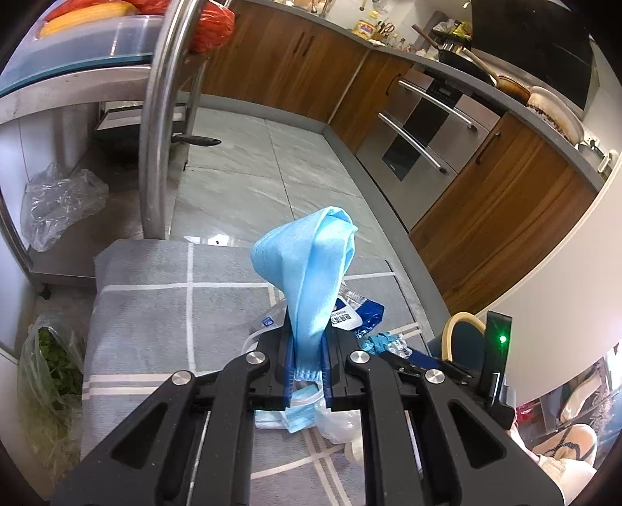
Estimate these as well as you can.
[request] For this photo, is the spot at (461,243) or the blue mask at (311,272) closer to the camera?
[reply] blue mask at (311,272)
[request] How far away does the spot at (317,272) sit from the point where this was shot? Measure in centimeters. Digits only.
[reply] 9.8
[request] Is the spot at (338,96) in excess of 77 cm from the lens? (Y/N)
[reply] Y
[request] Determine whether the spot at (302,172) is located at a distance greater than 140 cm from the camera. (Y/N)
[reply] N
[request] Report the point-to-point distance between the blue mask at (311,272) and the spot at (443,310). Measure in centimeters. Digits only.
[reply] 81.2
[request] what is distance of the spot at (323,457) to the camera
Measure in centimeters. Digits only.
[reply] 20.6
[request] The spot at (233,158) is less than 60 cm from camera, true? (Y/N)
[reply] N
